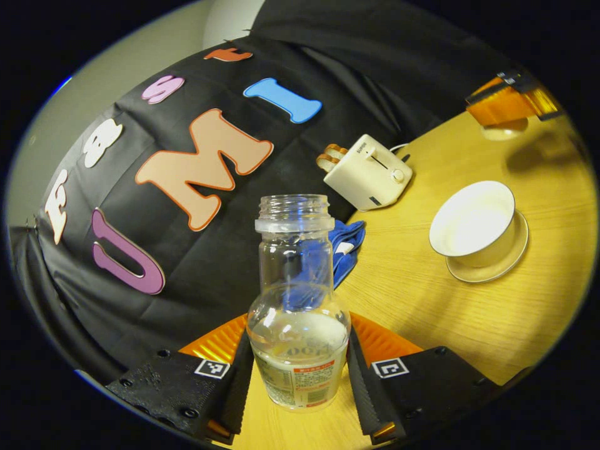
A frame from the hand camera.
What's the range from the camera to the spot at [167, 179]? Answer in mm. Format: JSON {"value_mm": 477}
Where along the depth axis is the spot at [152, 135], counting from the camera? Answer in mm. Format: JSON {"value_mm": 463}
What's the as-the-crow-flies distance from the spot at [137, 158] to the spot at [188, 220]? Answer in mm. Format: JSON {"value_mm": 323}
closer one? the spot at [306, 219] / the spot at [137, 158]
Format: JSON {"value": "spot at [306, 219]"}
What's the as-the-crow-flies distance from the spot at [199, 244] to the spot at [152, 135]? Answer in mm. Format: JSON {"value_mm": 450}
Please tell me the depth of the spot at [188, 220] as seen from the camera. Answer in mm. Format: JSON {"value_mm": 495}
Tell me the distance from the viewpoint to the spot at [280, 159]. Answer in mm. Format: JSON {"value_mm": 555}
